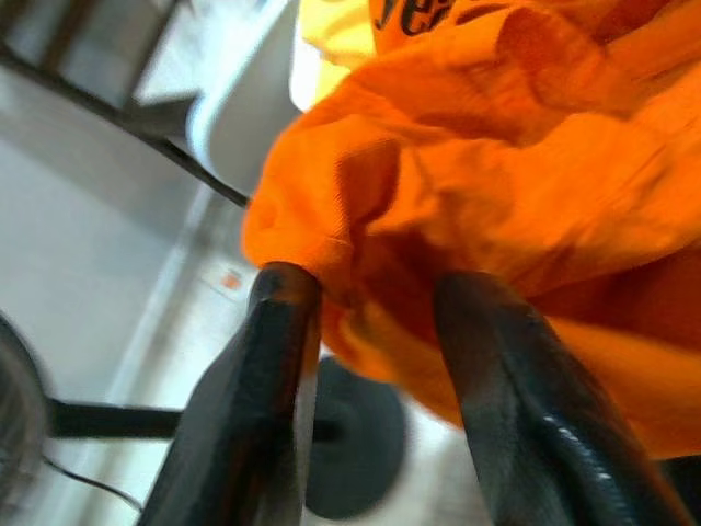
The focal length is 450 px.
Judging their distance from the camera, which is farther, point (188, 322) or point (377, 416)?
point (188, 322)

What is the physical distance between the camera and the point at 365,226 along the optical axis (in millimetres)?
103

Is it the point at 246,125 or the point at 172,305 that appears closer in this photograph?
the point at 246,125

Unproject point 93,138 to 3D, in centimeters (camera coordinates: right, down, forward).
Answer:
(-54.8, -26.4, 93.1)

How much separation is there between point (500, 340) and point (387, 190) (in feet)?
0.163

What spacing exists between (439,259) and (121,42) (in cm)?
109.2

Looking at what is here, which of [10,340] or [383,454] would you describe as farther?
[383,454]

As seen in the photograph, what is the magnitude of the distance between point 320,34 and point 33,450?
35.1cm

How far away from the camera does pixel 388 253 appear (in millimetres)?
106

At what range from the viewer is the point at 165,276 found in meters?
1.127

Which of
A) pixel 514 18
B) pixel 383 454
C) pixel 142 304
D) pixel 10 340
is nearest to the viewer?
pixel 514 18

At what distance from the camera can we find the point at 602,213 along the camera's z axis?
0.098 m

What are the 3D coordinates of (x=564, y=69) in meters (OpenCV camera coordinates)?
(0.068, -0.061, 0.138)

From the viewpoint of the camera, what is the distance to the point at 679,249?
0.104 m

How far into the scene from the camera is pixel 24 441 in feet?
1.055

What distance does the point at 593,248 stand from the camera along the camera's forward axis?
98 mm

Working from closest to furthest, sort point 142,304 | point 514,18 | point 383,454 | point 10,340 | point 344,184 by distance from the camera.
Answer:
1. point 344,184
2. point 514,18
3. point 10,340
4. point 383,454
5. point 142,304

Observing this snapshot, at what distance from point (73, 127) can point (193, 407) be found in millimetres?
1045

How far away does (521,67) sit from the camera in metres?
0.133

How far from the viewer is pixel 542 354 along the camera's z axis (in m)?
0.064

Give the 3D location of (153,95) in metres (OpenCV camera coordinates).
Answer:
(-0.367, -0.311, 0.815)

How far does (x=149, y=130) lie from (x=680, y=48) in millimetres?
835

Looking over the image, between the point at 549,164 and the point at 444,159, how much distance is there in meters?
0.027
